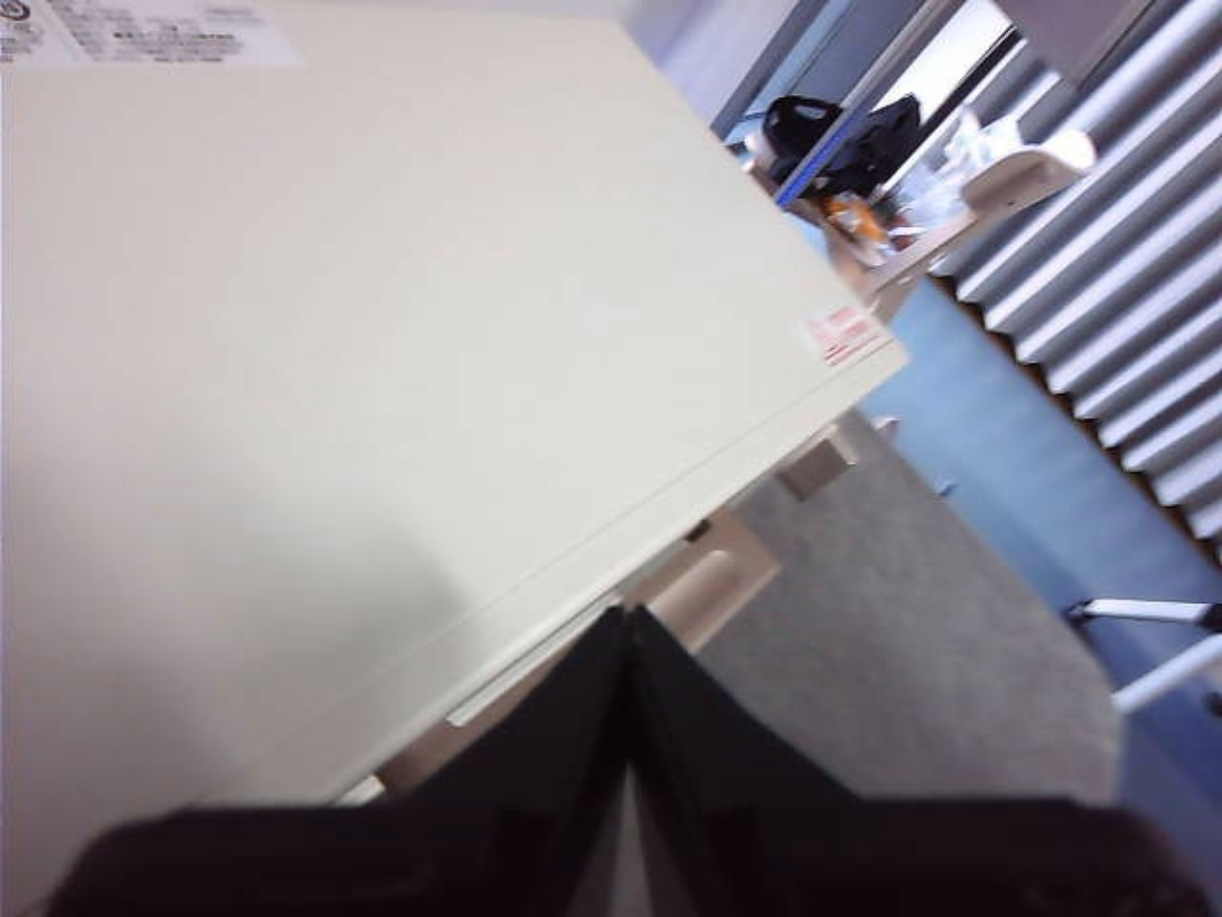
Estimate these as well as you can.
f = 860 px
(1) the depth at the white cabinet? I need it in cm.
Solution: Close to 19.7 centimetres.
